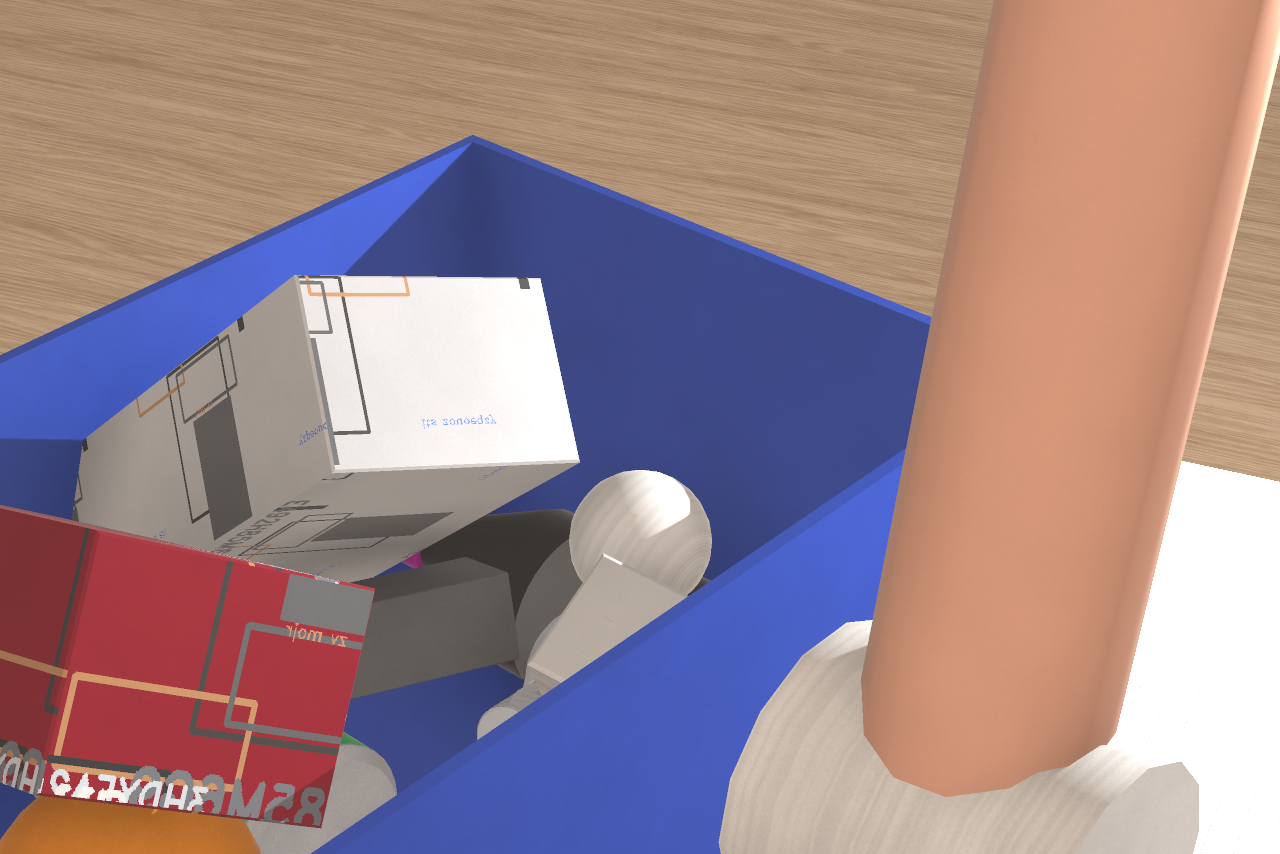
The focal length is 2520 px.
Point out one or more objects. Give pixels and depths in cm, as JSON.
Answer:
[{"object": "ball", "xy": [643, 528], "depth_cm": 79.8}]

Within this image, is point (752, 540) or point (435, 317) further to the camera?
point (752, 540)

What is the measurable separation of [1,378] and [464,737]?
0.707ft

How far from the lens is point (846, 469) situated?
88.6 centimetres

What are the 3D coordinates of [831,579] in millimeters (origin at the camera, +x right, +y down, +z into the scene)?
(57, 45, 752)

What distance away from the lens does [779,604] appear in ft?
2.407

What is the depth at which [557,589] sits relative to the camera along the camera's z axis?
2.937ft

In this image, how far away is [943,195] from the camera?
266.7 cm

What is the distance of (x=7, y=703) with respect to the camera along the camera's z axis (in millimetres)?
634

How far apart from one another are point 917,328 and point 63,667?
33.0 cm

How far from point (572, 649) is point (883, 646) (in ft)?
0.574

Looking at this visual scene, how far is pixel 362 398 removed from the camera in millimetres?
735

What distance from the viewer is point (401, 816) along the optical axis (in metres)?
0.630

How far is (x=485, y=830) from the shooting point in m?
0.660

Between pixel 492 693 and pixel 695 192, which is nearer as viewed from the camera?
pixel 492 693

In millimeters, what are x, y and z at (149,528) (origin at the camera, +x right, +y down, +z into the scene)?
(-159, 33, 816)

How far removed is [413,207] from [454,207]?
2.2cm

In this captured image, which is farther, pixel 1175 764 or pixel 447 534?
pixel 447 534
